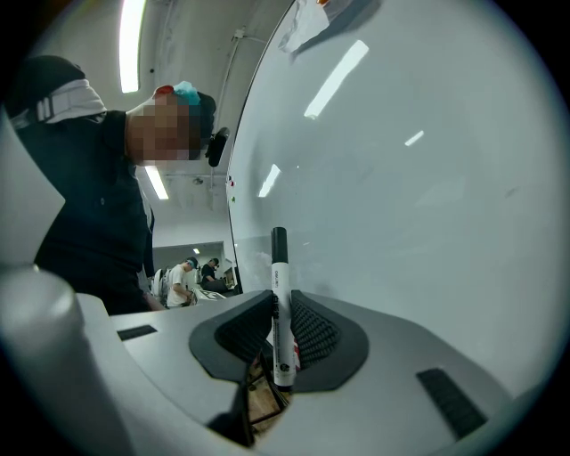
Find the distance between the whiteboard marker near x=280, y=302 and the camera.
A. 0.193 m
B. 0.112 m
B. 0.112 m
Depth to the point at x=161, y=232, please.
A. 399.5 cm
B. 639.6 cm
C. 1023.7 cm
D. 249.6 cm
D. 249.6 cm
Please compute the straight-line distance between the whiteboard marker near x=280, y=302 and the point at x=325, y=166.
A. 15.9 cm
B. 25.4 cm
A. 15.9 cm
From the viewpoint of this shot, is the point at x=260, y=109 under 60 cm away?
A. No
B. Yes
B. Yes
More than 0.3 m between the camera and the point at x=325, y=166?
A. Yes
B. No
B. No
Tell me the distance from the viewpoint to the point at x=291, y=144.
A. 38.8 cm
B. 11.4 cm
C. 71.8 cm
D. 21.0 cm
D. 21.0 cm
